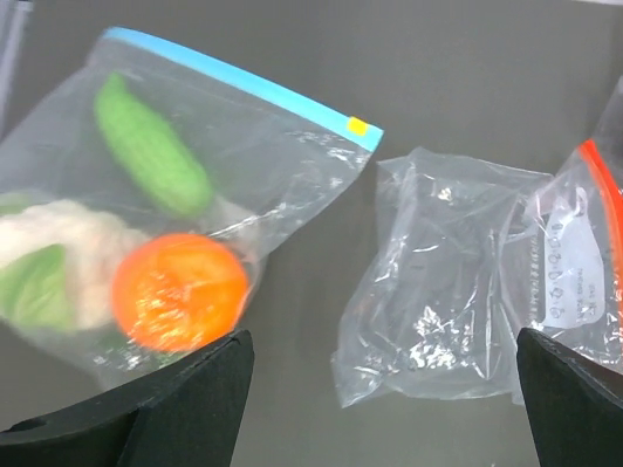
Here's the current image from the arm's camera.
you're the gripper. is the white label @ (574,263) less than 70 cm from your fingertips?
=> yes
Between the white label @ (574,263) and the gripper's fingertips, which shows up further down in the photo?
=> In the photo, the gripper's fingertips appear further down.
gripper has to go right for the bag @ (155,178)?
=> no
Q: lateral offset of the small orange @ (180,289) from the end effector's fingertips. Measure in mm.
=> From here, 129 mm to the left.
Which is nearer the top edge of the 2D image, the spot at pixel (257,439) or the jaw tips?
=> The jaw tips are closer to the top edge than the spot at pixel (257,439).
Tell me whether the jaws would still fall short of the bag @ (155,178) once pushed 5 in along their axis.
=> yes
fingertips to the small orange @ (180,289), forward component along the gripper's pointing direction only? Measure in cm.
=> Close to 10.0 cm.
